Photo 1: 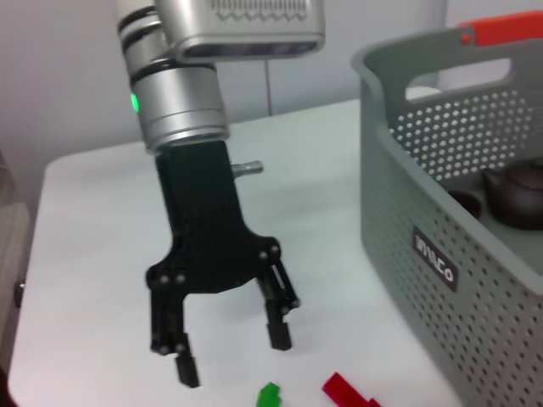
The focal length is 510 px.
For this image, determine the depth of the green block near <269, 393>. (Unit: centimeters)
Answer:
I'd say 38.9 cm.
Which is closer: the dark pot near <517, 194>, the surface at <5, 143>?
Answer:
the dark pot near <517, 194>
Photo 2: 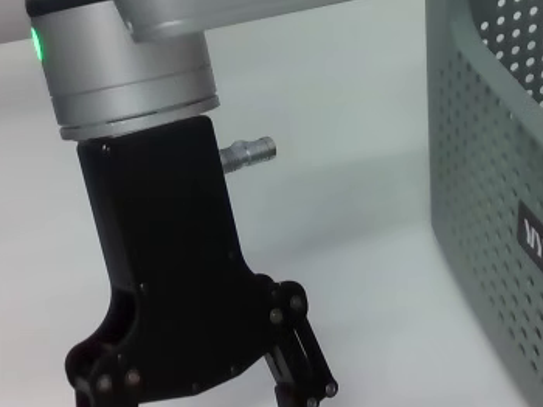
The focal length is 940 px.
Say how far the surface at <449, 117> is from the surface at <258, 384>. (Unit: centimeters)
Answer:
Around 15.6 cm, point to point.
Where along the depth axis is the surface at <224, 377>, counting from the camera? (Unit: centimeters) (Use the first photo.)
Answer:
That's 41.8 cm.
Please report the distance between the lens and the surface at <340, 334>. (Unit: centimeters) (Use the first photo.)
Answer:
Maybe 44.1 cm.
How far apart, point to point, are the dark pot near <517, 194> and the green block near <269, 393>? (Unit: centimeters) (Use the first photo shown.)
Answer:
About 30.9 cm apart.
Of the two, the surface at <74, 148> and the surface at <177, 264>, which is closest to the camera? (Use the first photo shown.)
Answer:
The nearer one is the surface at <177, 264>.
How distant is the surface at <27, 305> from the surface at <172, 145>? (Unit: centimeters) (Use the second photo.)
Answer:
I'd say 23.4 cm.
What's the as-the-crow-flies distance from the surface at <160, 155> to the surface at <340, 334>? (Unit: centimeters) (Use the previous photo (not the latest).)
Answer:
22.1 cm or so.
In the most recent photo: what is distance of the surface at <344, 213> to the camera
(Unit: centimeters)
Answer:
Roughly 54.4 cm.
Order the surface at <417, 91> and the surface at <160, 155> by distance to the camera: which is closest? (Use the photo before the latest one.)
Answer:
The surface at <160, 155> is nearer the lens.
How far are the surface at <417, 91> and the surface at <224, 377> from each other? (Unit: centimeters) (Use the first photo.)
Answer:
About 57.1 cm.
